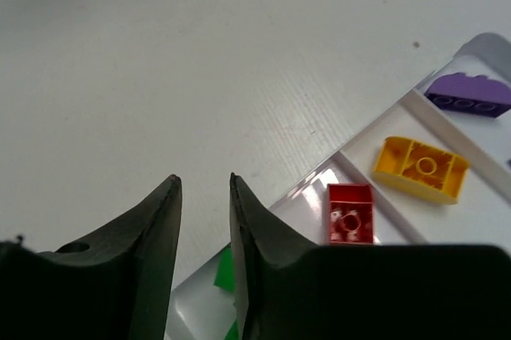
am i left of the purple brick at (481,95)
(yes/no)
Yes.
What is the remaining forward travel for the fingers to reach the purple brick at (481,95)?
12.7 centimetres.
